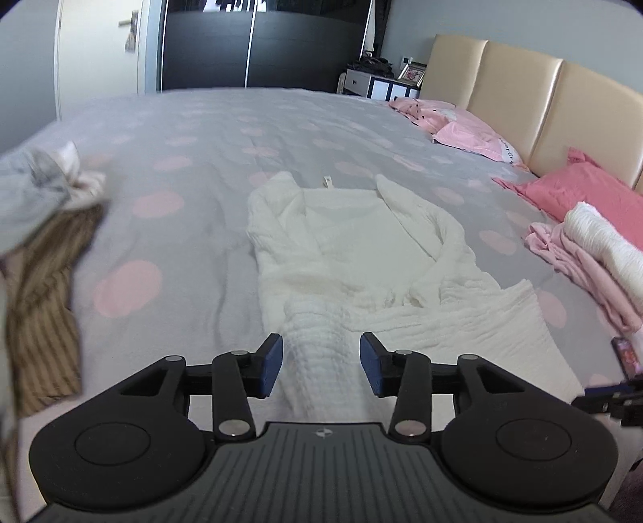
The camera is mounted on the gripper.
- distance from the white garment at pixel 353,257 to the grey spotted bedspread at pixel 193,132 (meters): 0.54
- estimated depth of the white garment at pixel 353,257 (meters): 0.32
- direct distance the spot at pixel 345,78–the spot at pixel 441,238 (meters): 2.06
